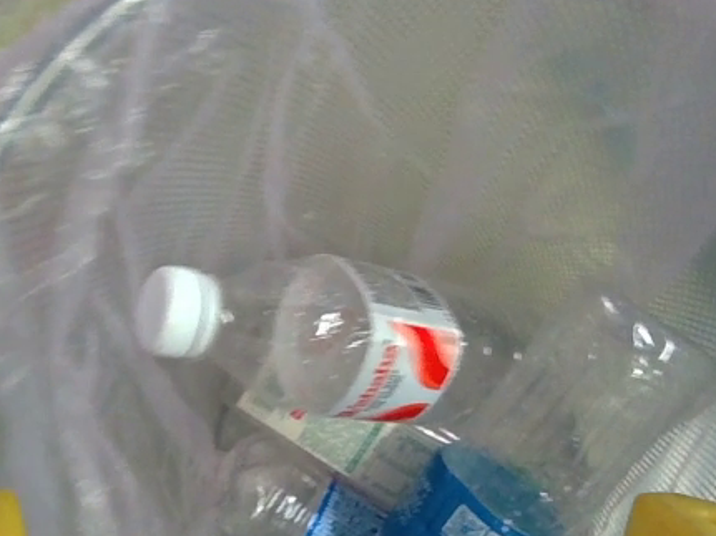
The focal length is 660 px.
Query: Pushing the cap at (178, 304) away from the white-capped bottle at (359, 339): left or right, camera view?
Result: left
Query: The arm sets a ruler down so it separates the cap at (178, 304) from the white-capped bottle at (359, 339). Which side of the ruler is the cap at (178, 304) on in the image, right or left?
Result: left
